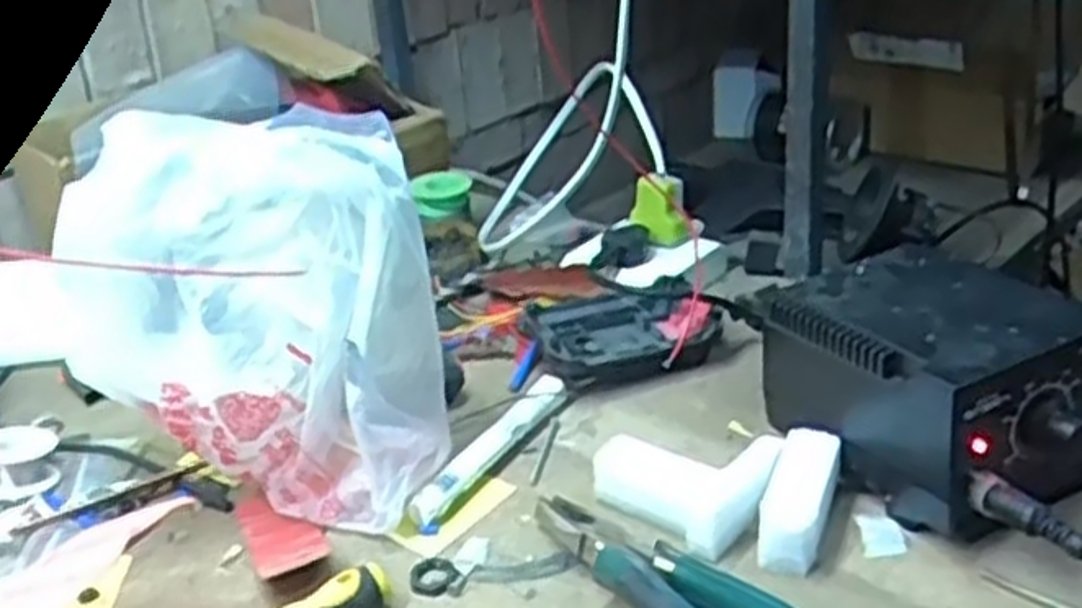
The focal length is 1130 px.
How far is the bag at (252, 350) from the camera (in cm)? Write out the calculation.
Edges: (295, 106), (295, 518)
True size ≈ 21.2 cm
Apparent size = 518 - 106 = 412 px
Distance = focal length * true size / apparent size = 1130 * 21.2 / 412 = 58.1 cm
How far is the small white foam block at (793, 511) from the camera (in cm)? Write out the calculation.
Edges: (817, 429), (776, 571)
True size ≈ 7.3 cm
Apparent size = sqrt((817 - 776)^2 + (571 - 429)^2) = 148 px
Distance = focal length * true size / apparent size = 1130 * 7.3 / 148 = 55.7 cm
